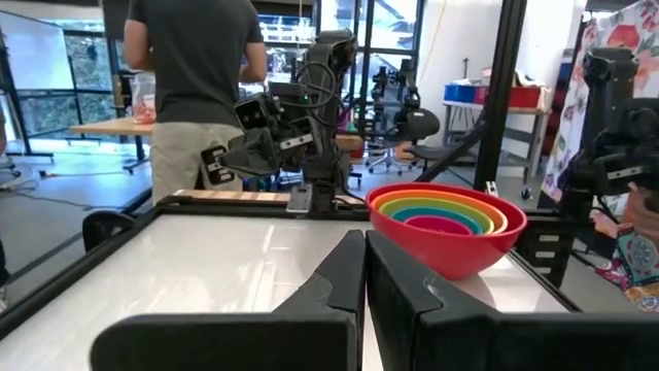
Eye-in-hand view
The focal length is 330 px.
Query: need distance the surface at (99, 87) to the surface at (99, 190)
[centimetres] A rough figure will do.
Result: 169 centimetres
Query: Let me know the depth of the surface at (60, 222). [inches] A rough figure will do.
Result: I'd estimate 98 inches.
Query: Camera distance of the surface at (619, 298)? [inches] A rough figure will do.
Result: Depth: 78 inches.
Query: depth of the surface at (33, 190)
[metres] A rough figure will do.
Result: Close to 3.08 metres.
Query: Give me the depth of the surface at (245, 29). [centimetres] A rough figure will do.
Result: Roughly 114 centimetres.
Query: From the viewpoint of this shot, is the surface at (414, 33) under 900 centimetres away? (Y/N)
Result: Y
